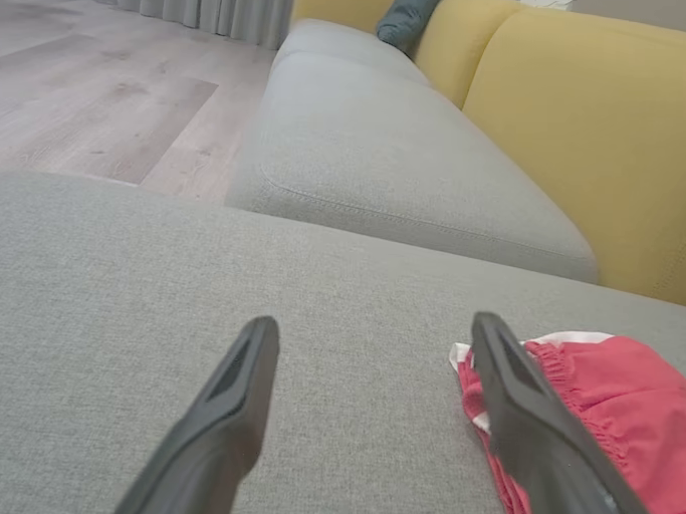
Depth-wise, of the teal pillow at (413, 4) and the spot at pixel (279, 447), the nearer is the spot at pixel (279, 447).
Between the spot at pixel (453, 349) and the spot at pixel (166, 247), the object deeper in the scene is the spot at pixel (166, 247).
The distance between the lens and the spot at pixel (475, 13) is 69.2 inches.
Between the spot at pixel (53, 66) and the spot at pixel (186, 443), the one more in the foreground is the spot at pixel (186, 443).
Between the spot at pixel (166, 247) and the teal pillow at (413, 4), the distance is 90.9 inches.
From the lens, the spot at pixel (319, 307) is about 13.4 inches away.
